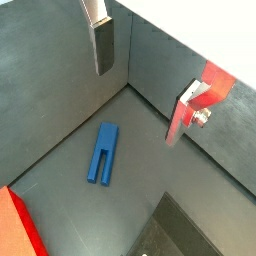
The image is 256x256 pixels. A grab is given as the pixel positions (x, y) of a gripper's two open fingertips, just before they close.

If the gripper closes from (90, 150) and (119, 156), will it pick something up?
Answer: Yes

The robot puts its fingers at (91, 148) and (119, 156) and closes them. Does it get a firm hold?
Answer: Yes

